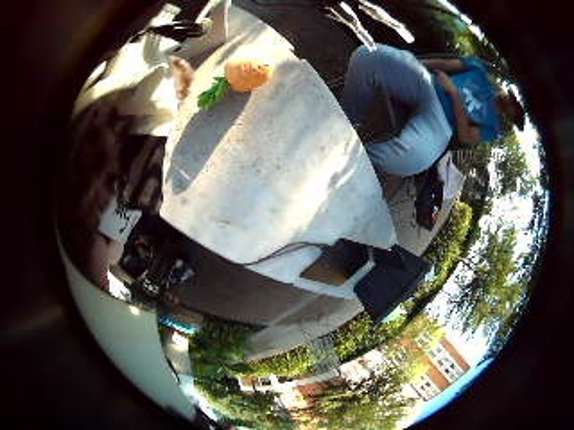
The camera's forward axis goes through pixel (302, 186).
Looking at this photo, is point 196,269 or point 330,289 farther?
point 196,269

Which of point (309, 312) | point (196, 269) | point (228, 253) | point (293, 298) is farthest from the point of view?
point (309, 312)

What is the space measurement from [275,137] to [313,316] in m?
2.85

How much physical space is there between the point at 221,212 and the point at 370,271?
3.087 ft

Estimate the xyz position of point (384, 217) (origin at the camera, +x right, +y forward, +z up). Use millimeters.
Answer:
(428, 606, -98)

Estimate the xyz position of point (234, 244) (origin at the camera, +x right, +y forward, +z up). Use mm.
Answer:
(-208, 390, -147)

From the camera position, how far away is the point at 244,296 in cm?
119.7

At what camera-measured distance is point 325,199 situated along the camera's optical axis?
0.43 metres

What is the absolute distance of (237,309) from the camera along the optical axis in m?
1.25

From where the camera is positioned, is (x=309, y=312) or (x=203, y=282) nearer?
(x=203, y=282)

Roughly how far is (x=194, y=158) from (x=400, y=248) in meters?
1.11

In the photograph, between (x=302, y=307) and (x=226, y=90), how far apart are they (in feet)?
7.73

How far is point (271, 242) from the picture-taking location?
0.43m

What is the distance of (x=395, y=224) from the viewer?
163.8 centimetres

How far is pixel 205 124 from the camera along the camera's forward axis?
24.3cm

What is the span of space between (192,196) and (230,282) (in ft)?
3.87

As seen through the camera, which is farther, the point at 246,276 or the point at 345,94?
the point at 246,276

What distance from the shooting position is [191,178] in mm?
277

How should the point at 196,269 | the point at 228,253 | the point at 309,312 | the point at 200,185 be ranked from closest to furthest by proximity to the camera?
the point at 200,185, the point at 228,253, the point at 196,269, the point at 309,312

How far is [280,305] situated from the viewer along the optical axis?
57.66 inches

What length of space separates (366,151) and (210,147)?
0.63m

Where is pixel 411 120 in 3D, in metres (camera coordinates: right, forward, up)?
(0.496, 0.429, 0.343)

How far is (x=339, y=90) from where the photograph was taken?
0.78 m
